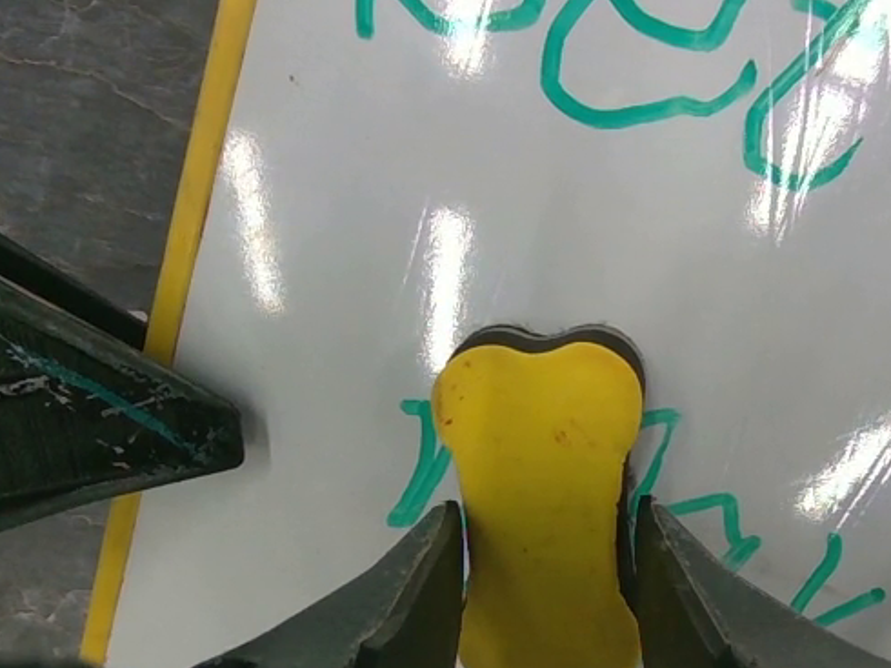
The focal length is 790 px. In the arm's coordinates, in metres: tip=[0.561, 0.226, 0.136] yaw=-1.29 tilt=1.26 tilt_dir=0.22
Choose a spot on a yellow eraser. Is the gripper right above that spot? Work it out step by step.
Yellow eraser: at (540, 466)
Where the gripper would land: (549, 520)
Offset right in the image ~ -0.003 m
Offset up in the image ~ 0.008 m
Image right, in the arm's axes = (cos(yaw), sin(yaw)) = (cos(-1.29), sin(-1.29)) = (0.277, -0.961)
Image up, in the arm's axes = (-sin(yaw), cos(yaw)) = (0.961, 0.277)
Move = offset right * image right + offset up * image up = -0.003 * (0.277, -0.961) + 0.008 * (0.961, 0.277) = (0.007, 0.005) m
Target = tip + move = (0.561, 0.226) + (0.007, 0.005) = (0.568, 0.231) m
Distance to move = sqrt(0.007**2 + 0.005**2) = 0.009 m
Lined up (within 0.02 m)? 0.009 < 0.02, so yes
